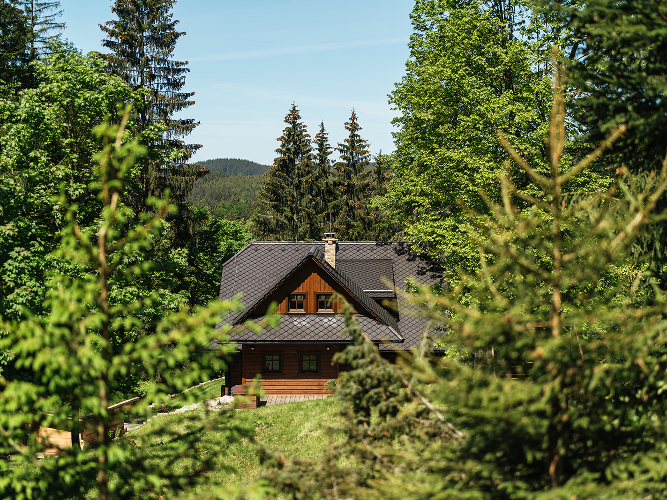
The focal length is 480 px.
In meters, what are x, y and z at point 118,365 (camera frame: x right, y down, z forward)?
(-1.62, 0.87, 3.69)

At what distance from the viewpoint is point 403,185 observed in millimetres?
20892

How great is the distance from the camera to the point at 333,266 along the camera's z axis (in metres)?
26.7

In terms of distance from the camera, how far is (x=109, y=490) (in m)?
4.12

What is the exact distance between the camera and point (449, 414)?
377cm

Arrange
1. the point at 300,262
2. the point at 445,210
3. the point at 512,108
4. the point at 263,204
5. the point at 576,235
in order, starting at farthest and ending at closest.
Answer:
the point at 263,204 → the point at 300,262 → the point at 445,210 → the point at 512,108 → the point at 576,235

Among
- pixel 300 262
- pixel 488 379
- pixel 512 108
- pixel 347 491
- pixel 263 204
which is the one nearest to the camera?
pixel 488 379

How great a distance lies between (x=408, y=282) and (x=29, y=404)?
1835 centimetres

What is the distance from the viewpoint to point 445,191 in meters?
19.1

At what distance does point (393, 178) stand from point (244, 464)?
15467 mm

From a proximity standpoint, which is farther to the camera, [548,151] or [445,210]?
[445,210]

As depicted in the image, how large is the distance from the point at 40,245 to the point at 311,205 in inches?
1268

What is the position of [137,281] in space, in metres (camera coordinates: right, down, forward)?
(-8.02, 1.31, 20.05)

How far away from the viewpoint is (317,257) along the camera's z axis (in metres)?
24.2

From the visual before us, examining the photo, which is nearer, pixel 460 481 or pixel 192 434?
pixel 460 481

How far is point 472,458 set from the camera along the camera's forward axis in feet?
11.5

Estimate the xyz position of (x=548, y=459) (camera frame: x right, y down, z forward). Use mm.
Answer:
(1543, 1505, 3410)

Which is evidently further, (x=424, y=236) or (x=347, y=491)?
(x=424, y=236)

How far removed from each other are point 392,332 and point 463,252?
23.3ft

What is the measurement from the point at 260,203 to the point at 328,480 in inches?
1747

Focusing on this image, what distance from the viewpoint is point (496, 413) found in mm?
3037

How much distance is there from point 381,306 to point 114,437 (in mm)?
14527

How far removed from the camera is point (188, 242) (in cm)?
3075
